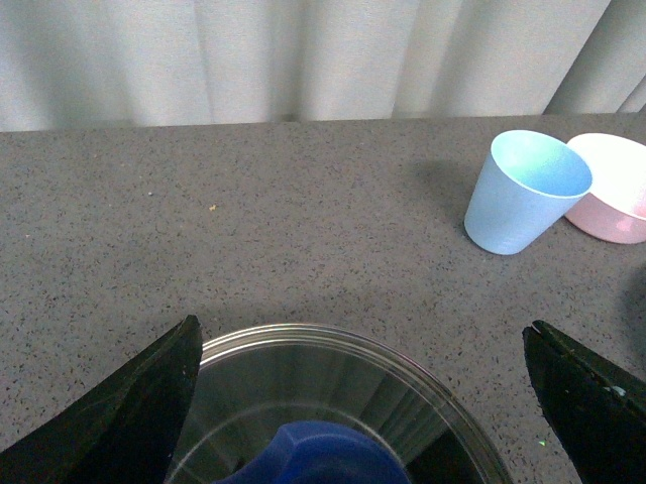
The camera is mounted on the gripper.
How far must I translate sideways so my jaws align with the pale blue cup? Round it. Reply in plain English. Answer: The side offset from the fingertips to the pale blue cup works out to 13 cm right.
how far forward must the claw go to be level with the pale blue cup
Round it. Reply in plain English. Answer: The along-axis distance from the fingertips to the pale blue cup works out to 20 cm.
